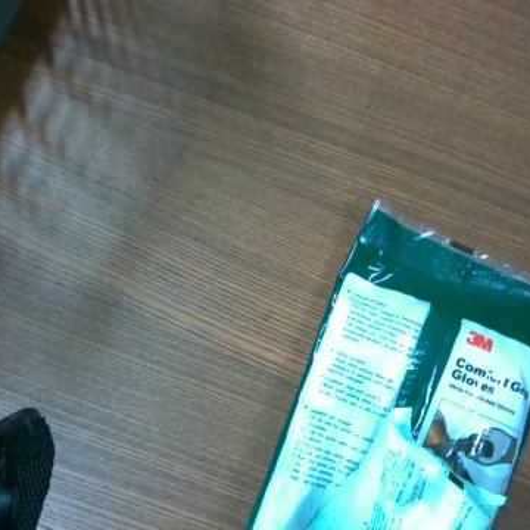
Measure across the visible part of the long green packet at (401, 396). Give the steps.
Actual size: about 12.8 cm
Edges: (308, 362), (523, 440)
Apparent size = sqrt((523 - 308)^2 + (440 - 362)^2) = 229 px
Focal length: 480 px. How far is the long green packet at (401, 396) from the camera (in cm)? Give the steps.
Distance from the camera = focal length * actual size / apparent size = 480 * 12.8 / 229 = 26.8 cm
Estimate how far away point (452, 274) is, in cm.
28.0
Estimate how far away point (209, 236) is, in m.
0.282
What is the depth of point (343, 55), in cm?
31.0
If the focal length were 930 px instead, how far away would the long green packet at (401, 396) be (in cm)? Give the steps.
Distance from the camera = focal length * actual size / apparent size = 930 * 12.8 / 229 = 52.0 cm
